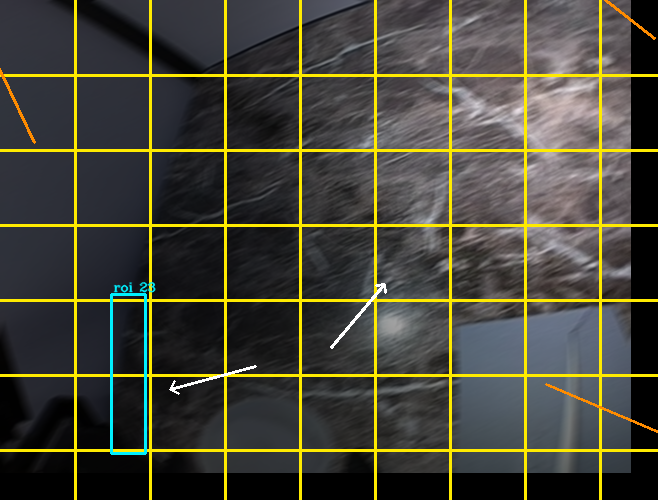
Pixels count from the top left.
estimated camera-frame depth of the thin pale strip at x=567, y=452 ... 18.9 cm
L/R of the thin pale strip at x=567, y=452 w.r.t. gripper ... Right
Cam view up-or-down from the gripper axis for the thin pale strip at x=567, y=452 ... Down
